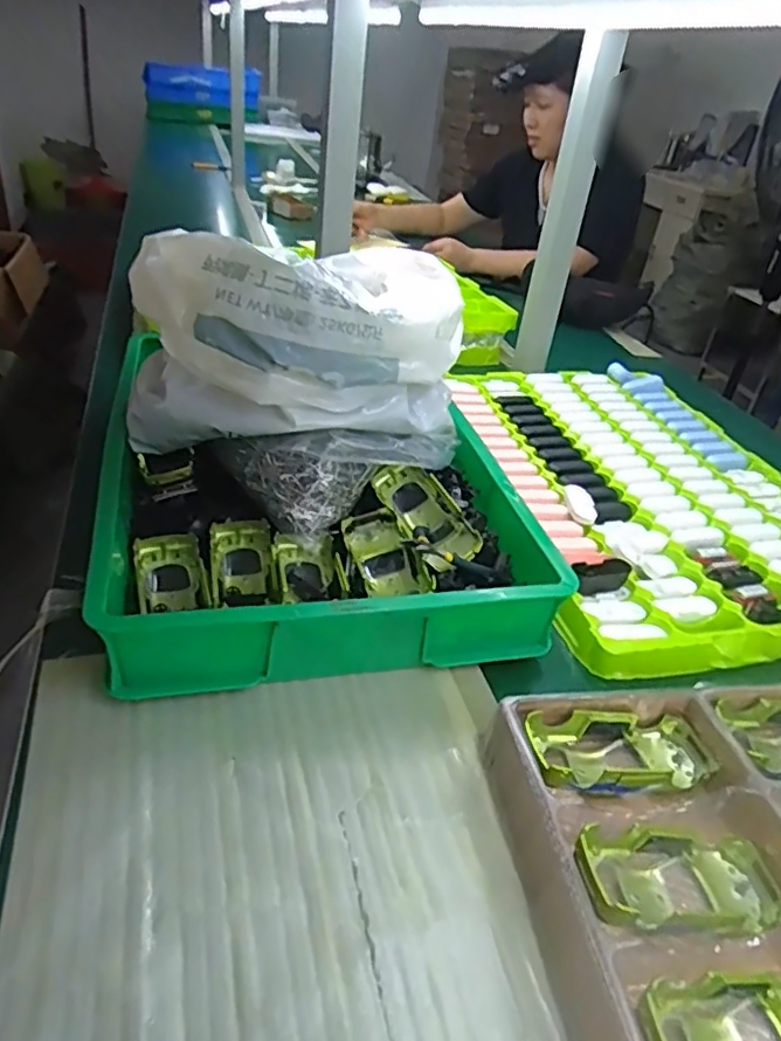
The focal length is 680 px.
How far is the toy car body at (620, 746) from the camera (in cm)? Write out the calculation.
Endpoints: (532, 751), (705, 752)
Physical size ≈ 11.9 cm
Apparent size = √((705 - 532)² + (752 - 751)²) = 173 px
Depth = focal length × physical size / apparent size = 680 × 11.9 / 173 = 46.8 cm
